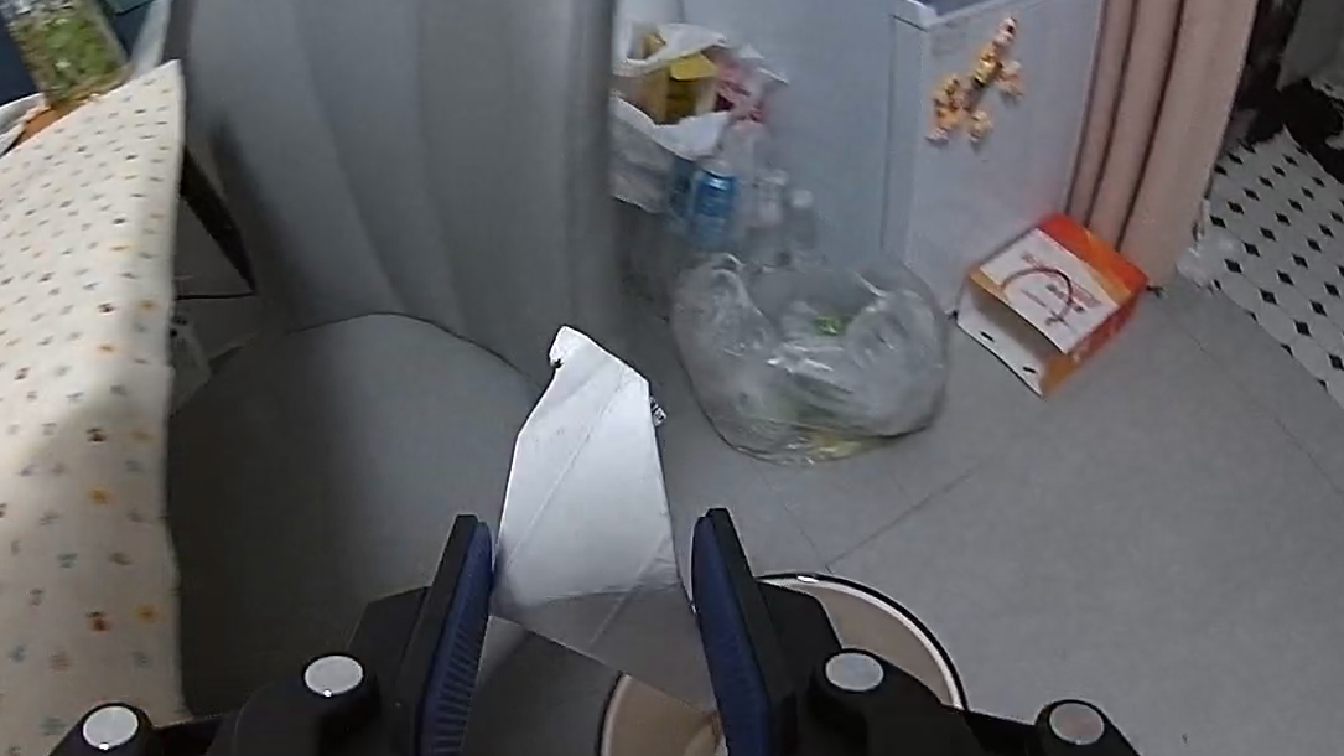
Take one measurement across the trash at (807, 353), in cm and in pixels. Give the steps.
True size ≈ 27.1 cm
Opposite edges: (800, 461), (814, 266)
Apparent size = √((814 - 800)² + (461 - 266)²) = 196 px
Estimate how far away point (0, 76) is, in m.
0.56
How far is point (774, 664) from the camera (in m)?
0.08
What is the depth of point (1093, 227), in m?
1.10
